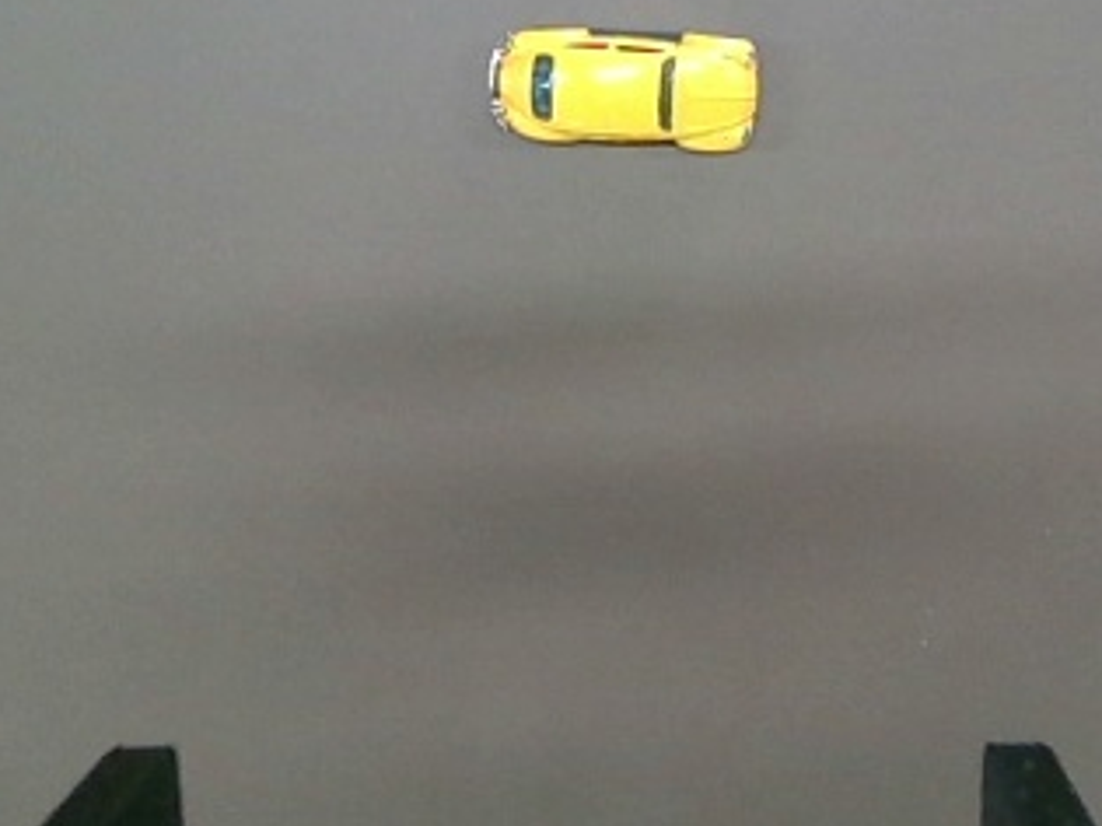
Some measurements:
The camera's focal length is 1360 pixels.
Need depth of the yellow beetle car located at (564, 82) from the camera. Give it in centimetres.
54.0 cm
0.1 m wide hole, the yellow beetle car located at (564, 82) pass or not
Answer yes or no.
Yes
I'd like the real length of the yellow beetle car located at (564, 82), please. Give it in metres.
0.108 m
